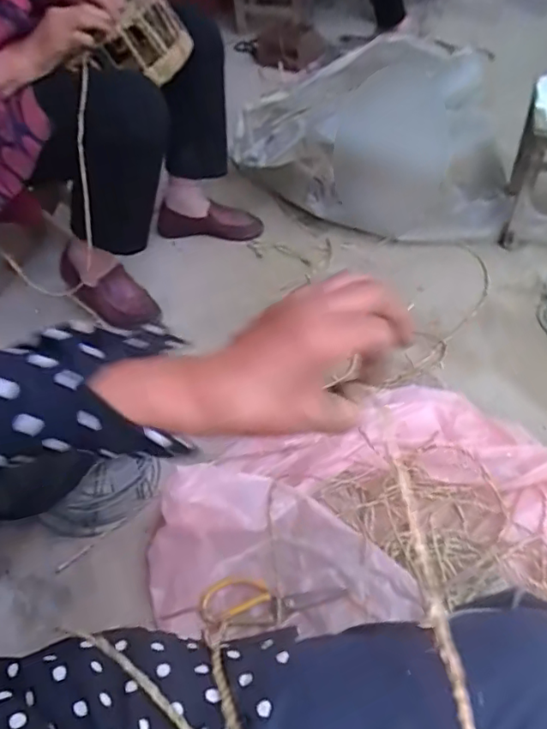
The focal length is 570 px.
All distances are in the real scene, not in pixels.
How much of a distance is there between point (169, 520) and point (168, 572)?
7.6cm

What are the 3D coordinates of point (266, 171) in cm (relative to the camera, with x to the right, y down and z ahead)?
(-1.7, -43.8, 129.5)

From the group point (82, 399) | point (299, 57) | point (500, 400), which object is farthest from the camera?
point (299, 57)

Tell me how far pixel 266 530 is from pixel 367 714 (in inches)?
20.26

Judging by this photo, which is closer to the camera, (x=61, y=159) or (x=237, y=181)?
(x=61, y=159)

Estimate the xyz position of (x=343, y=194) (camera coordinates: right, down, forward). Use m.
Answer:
(0.164, -0.400, 1.341)

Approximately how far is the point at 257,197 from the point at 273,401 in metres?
1.12

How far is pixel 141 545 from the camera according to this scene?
33.52 inches

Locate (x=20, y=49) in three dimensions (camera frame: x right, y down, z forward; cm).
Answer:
(-38.7, -48.1, 87.2)

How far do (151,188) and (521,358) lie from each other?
0.77 metres

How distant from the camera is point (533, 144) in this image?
116.1 cm

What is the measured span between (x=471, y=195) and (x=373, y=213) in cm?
22.8

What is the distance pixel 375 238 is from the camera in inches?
53.33

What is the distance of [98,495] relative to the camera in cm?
86.2

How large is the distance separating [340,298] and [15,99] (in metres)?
0.84

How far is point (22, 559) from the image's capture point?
0.84 metres

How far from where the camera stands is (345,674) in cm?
34.5

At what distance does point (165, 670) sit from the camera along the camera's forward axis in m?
0.37

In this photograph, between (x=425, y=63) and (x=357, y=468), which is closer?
(x=357, y=468)

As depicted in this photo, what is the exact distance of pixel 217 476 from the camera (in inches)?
33.92

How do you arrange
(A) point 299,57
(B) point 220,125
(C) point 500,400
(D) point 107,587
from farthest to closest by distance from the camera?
(A) point 299,57
(B) point 220,125
(C) point 500,400
(D) point 107,587

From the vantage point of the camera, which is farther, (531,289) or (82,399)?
(531,289)

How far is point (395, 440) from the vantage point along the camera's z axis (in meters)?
0.94
